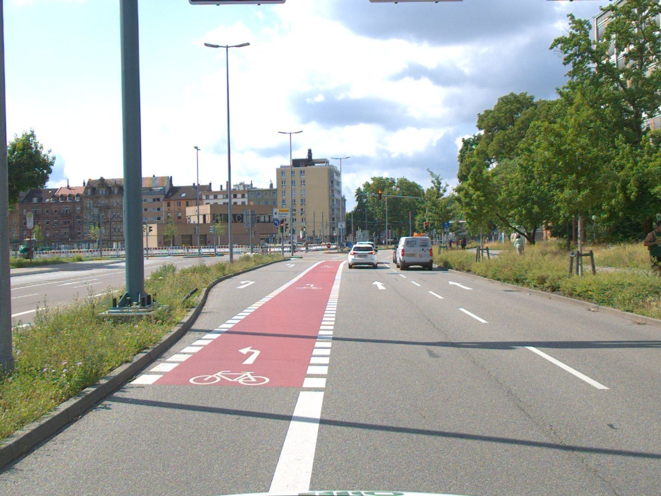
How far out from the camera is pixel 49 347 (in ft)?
26.4

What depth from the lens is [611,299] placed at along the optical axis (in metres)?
15.4

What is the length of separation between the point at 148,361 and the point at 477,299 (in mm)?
11664

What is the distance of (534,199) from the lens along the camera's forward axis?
4433 centimetres

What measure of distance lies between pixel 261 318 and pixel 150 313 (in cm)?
261

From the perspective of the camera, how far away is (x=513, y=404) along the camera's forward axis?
6.33 m

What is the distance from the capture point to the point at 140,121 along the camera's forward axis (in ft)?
39.7

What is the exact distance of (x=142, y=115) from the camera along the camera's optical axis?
40.6ft

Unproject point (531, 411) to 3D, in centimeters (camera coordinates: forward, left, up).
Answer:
(612, -183, -141)

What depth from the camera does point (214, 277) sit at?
26386mm

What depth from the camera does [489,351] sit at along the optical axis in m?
9.47

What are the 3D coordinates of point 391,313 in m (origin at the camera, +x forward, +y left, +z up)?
(14.49, -1.32, -1.36)

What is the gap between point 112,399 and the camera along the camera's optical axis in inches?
252

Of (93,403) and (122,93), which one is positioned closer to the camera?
(93,403)

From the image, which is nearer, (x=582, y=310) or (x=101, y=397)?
(x=101, y=397)

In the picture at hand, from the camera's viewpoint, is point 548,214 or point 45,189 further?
point 45,189

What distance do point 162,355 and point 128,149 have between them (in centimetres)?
457

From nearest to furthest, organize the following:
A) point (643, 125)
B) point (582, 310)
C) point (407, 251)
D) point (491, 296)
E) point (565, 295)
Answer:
point (582, 310) → point (565, 295) → point (491, 296) → point (407, 251) → point (643, 125)

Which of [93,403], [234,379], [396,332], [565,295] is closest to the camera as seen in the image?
[93,403]

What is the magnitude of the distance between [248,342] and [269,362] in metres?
1.78

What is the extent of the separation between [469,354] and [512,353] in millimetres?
642

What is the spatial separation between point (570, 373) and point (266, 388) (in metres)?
3.59

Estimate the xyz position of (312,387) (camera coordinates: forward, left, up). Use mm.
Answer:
(6998, 184, -1395)
